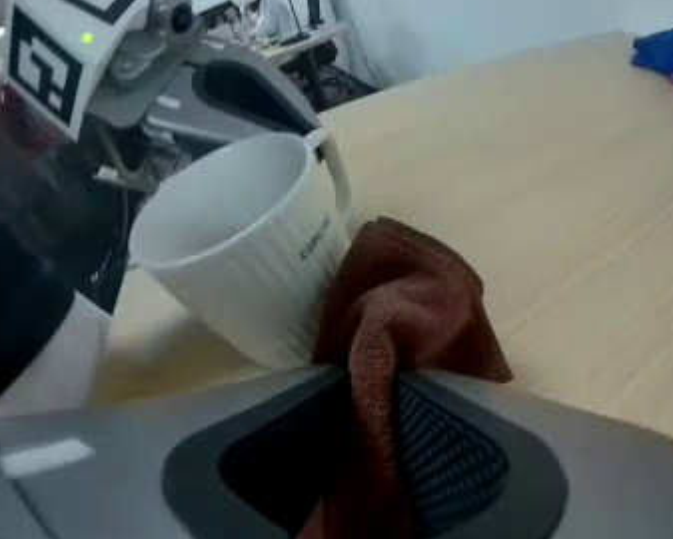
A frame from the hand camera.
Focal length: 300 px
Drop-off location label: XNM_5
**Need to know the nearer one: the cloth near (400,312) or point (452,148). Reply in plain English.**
Pretty sure it's the cloth near (400,312).

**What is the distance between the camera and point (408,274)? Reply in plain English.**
Point (408,274) sits about 11.9 centimetres away.

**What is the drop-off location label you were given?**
The drop-off location label is XNM_5.

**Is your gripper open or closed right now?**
Closed on something

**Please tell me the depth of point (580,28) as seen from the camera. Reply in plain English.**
The depth is 50.9 centimetres.

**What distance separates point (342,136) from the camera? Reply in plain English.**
That's 34.3 centimetres.

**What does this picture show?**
Your gripper holds a brown cloth against a white ribbed mug above a light wood-look table, with another gripper bearing a black-and-white marker nearby.

